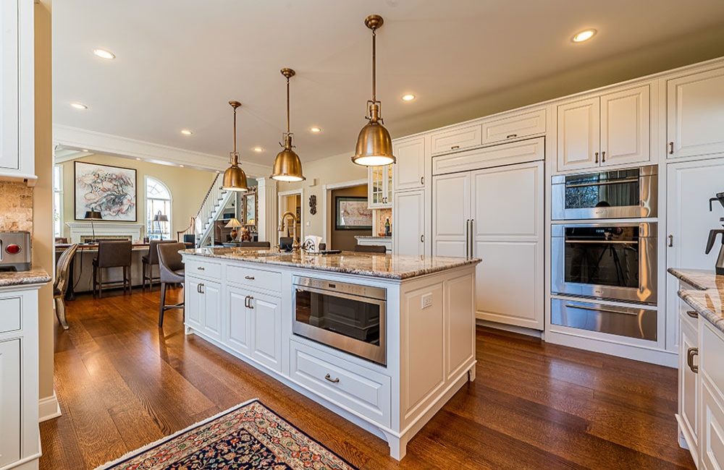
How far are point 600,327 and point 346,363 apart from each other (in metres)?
2.50

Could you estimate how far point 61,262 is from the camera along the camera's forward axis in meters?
3.57

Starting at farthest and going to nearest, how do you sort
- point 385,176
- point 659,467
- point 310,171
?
point 310,171, point 385,176, point 659,467

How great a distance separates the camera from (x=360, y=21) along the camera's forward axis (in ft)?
7.75

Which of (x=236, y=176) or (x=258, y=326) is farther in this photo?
(x=236, y=176)

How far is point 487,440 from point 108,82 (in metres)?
4.63

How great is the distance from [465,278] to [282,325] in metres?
1.30

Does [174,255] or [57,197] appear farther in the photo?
[57,197]

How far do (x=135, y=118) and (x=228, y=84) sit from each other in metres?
1.97

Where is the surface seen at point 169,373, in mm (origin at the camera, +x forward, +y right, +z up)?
(2438, -1493, -1077)

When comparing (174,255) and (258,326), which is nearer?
(258,326)

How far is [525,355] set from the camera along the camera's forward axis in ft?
9.17

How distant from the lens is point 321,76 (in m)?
3.21

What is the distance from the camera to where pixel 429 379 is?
1.80 metres

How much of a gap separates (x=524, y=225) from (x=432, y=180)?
3.91 ft

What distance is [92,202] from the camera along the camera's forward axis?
893 centimetres

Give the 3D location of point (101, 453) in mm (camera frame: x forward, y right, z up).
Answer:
(1565, -1298, -1089)

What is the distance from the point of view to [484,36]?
2.52 meters

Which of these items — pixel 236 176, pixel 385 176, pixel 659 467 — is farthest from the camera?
pixel 385 176

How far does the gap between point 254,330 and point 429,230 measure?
2.40 metres

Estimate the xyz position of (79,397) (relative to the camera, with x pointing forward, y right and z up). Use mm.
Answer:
(2084, -1878, -1079)

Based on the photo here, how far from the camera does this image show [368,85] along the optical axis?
3.41 m

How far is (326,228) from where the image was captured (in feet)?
22.1
